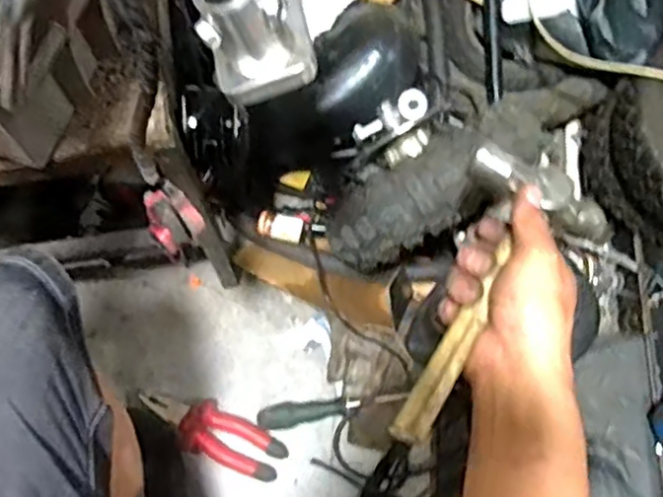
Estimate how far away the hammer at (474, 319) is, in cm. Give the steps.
Opposite edges: (501, 148), (409, 445)
True size across the view ≈ 21.5 cm
Size in the image = √((501 − 409)² + (445 − 148)²) = 311 px
Focal length ≈ 660 px
Distance from the camera = focal length × true size / size in the image = 660 × 21.5 / 311 = 45.6 cm
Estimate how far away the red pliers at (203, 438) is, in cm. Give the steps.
Opposite edges: (137, 395), (287, 456)
True size across the view ≈ 20.5 cm
Size in the image = √((287 − 137)² + (456 − 395)²) = 162 px
Distance from the camera = focal length × true size / size in the image = 660 × 20.5 / 162 = 83.5 cm
